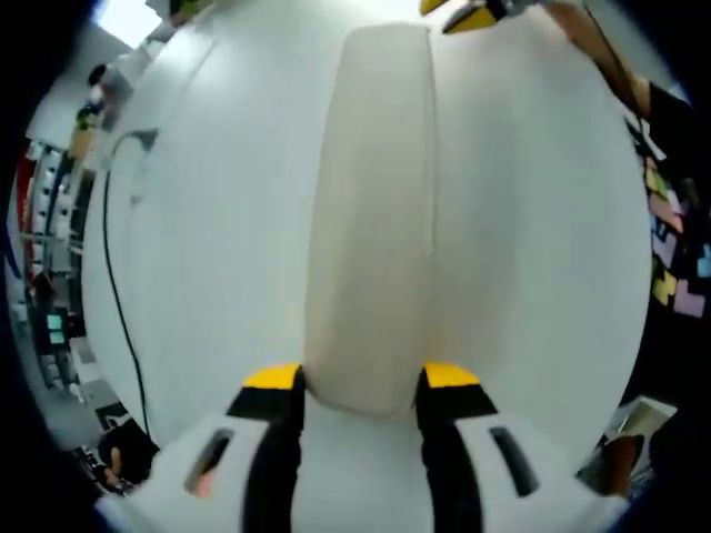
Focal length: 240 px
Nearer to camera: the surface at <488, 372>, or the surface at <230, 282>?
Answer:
the surface at <488, 372>
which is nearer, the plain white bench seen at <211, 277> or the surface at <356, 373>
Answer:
the surface at <356, 373>
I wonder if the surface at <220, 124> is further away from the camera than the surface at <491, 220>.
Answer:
yep
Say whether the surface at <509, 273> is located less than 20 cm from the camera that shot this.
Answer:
yep
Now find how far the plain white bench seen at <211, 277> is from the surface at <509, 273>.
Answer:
approximately 20.3 cm
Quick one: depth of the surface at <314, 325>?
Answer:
approximately 10.0 cm
